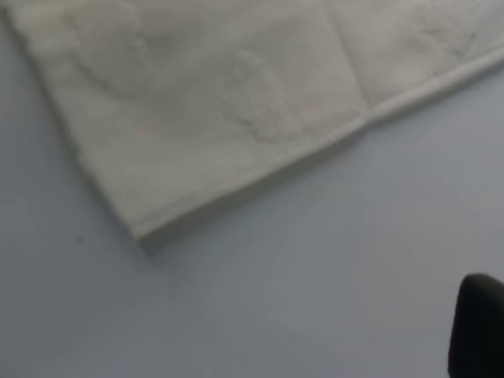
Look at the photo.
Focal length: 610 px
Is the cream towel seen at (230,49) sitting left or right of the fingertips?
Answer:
Right.
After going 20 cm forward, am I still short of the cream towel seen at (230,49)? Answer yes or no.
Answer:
No.
